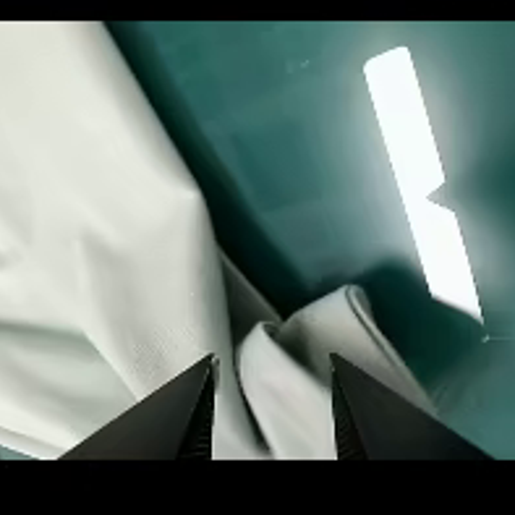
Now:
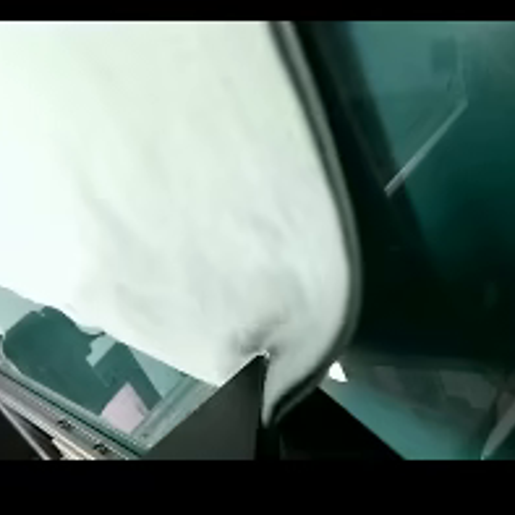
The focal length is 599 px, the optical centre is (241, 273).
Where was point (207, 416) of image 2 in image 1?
on the gripper
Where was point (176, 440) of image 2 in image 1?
on the gripper
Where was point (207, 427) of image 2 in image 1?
on the gripper
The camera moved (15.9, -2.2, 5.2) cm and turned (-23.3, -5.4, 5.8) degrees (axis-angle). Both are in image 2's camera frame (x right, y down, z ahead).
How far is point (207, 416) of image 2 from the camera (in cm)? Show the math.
Match in image 1: it moves with the camera, so can't triangulate
Depth by eye ~ 14.7 cm
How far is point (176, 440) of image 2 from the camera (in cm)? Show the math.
Match in image 1: it moves with the camera, so can't triangulate
Depth by eye ~ 13.6 cm
